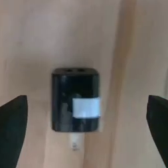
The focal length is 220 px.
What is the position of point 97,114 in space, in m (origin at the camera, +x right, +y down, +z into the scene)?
(0.008, 0.019, 0.141)

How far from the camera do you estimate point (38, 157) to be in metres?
0.174

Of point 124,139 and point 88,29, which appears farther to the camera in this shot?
point 124,139

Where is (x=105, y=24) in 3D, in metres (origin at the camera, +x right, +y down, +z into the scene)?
(0.016, -0.043, 0.155)

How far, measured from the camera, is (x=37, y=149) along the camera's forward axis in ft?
0.567

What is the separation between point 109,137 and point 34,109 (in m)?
0.063

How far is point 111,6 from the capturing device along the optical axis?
152mm

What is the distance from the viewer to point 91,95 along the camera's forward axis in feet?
0.451

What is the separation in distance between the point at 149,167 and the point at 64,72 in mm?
108

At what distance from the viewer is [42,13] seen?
15.0cm

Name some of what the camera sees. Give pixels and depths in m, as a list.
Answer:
- tiny black cube [74,101]: 0.136 m

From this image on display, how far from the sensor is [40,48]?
0.510ft

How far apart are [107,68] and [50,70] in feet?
0.141

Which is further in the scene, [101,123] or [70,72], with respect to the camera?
[101,123]

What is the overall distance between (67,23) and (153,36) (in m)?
0.064

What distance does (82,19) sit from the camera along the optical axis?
0.502 ft

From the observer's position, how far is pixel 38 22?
0.152 m
